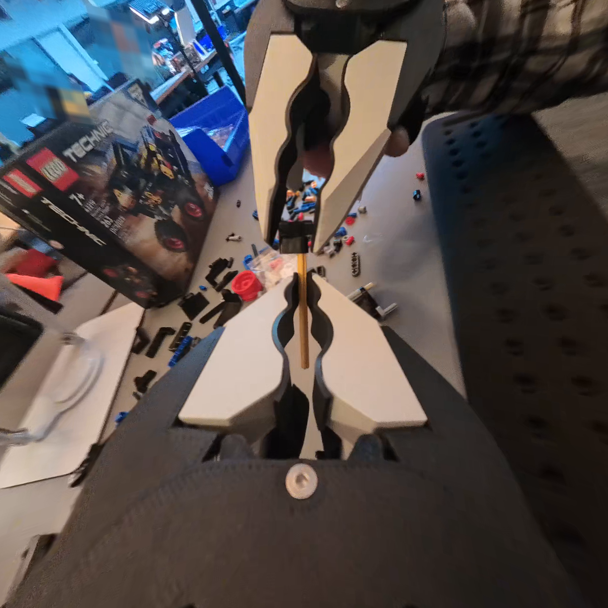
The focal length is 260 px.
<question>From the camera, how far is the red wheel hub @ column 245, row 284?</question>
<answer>Looks like 29.6 centimeters.</answer>
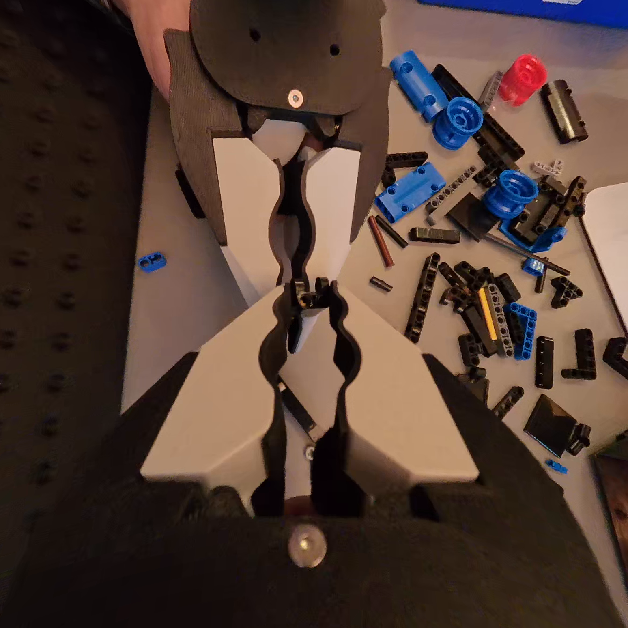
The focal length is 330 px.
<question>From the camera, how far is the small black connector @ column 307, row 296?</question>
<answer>Looks like 14.3 centimeters.</answer>
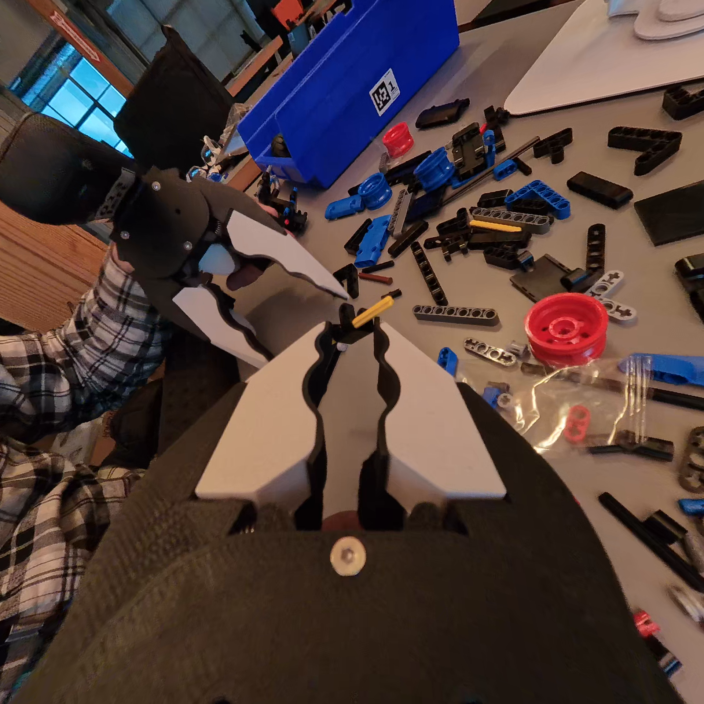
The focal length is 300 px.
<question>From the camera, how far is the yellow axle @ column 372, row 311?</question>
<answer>Looks like 13.2 centimeters.</answer>
